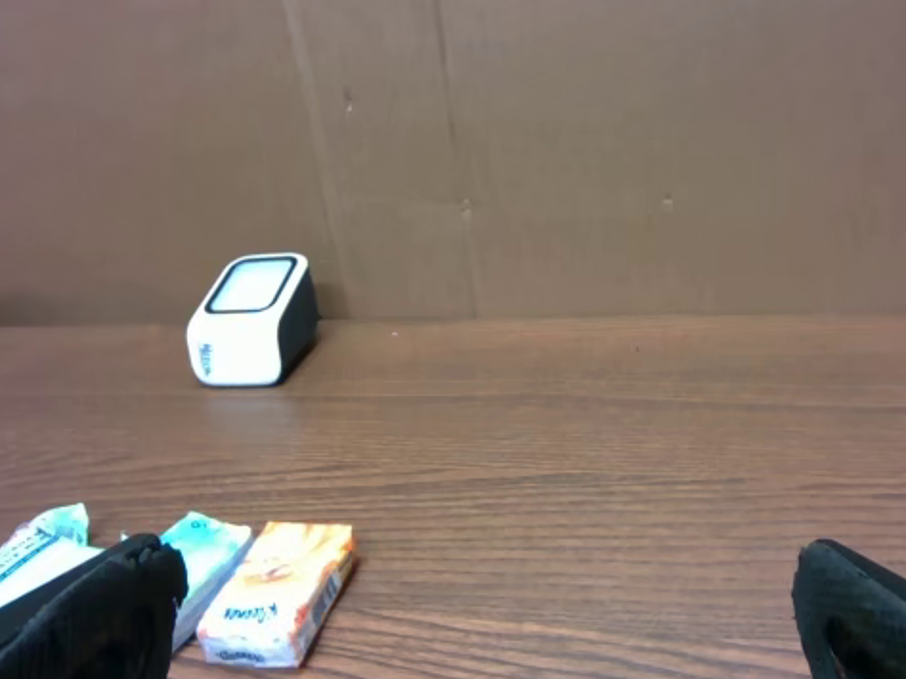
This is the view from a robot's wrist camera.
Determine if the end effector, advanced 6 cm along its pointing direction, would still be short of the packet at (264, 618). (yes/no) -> yes
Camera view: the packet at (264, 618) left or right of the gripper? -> left
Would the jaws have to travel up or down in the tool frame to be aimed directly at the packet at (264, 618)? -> down
